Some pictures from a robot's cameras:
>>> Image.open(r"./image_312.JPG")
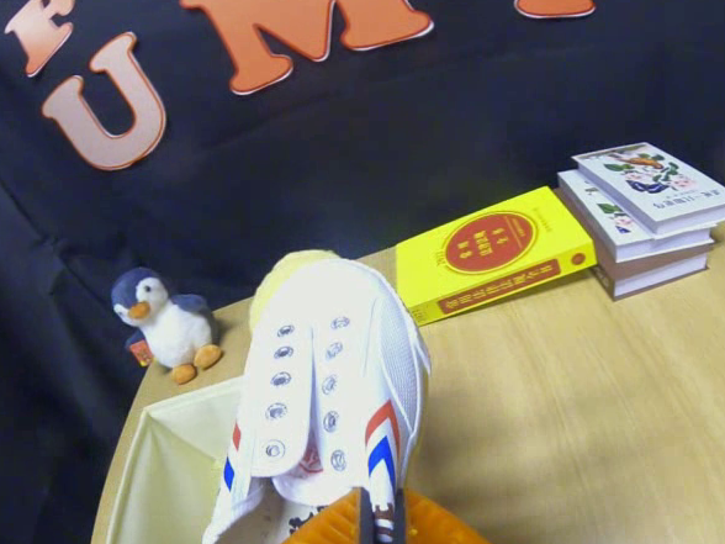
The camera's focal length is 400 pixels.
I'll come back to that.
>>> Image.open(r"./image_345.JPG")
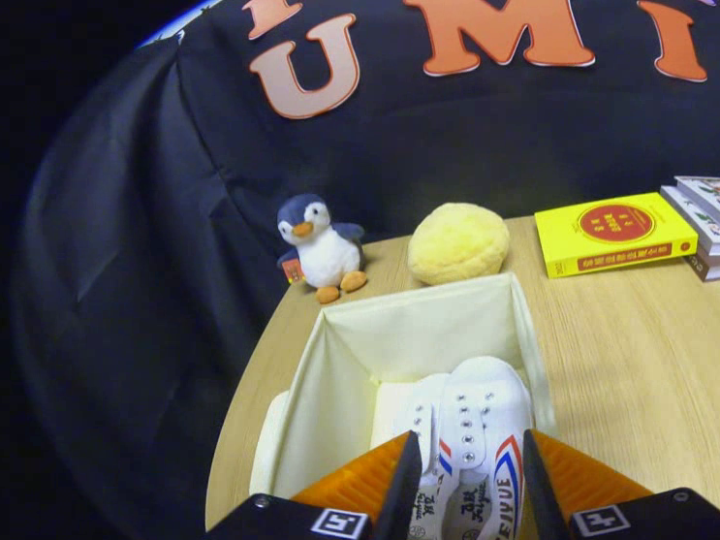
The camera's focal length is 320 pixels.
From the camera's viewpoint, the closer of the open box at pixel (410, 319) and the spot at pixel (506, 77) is the open box at pixel (410, 319).
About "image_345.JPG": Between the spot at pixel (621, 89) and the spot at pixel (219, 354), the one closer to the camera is the spot at pixel (621, 89).
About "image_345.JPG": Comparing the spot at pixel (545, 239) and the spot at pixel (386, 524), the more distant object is the spot at pixel (545, 239).
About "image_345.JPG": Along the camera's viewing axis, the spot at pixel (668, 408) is 0.183 m out.
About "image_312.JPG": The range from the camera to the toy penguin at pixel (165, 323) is 0.607 m.
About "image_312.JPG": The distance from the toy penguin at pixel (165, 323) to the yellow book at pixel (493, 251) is 0.523 m.
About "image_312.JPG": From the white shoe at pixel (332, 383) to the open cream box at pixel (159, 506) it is 0.302 m.
